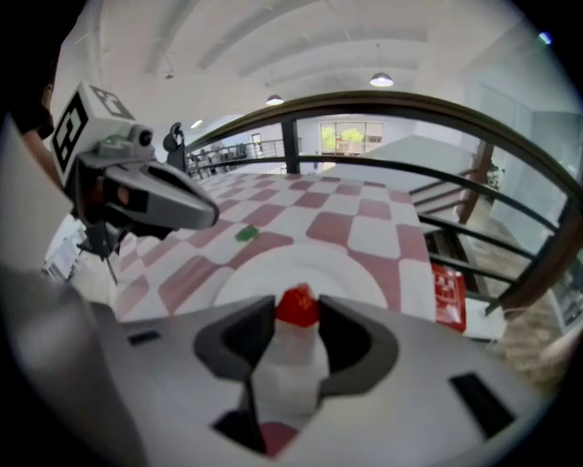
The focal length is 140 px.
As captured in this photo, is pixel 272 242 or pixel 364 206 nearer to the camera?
pixel 272 242

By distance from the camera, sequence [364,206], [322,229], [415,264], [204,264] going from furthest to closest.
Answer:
[364,206] > [322,229] > [204,264] > [415,264]

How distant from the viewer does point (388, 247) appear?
7.47 inches

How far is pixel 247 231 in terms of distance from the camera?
0.254 metres

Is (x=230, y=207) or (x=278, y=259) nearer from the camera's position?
(x=278, y=259)

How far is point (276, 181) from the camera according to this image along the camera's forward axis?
1.595 feet

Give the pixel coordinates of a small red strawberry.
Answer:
(298, 307)

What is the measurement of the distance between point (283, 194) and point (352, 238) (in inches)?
9.36

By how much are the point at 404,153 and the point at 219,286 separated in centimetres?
217.7

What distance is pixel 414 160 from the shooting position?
130.7 cm

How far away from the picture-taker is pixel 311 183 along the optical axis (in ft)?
1.440

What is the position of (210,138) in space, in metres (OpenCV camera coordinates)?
(-0.585, -0.650, 0.770)

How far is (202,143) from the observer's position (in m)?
0.847

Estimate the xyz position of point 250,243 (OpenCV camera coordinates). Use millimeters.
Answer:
(-75, 22, 225)

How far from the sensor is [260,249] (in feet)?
0.699

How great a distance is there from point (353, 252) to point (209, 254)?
232 millimetres

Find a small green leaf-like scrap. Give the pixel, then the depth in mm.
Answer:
(247, 234), 246 mm

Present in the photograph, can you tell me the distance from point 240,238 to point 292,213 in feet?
0.390

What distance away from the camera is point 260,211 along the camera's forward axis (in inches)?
12.38

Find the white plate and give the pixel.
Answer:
(301, 267)
